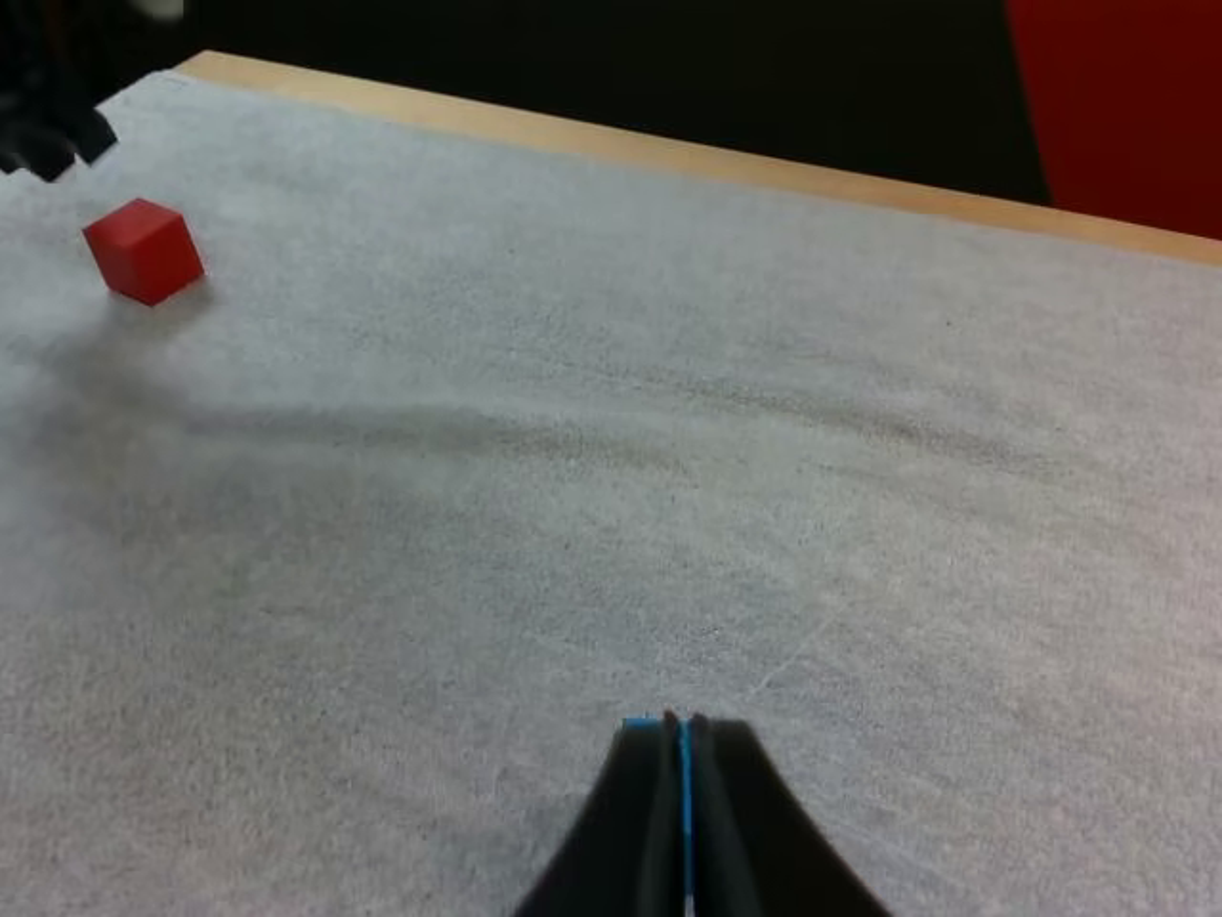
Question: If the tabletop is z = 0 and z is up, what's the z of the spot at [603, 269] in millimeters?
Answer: 0

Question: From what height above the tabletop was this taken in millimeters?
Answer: 351

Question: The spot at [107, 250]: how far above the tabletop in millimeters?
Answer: 28

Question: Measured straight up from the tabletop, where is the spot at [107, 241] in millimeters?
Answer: 34

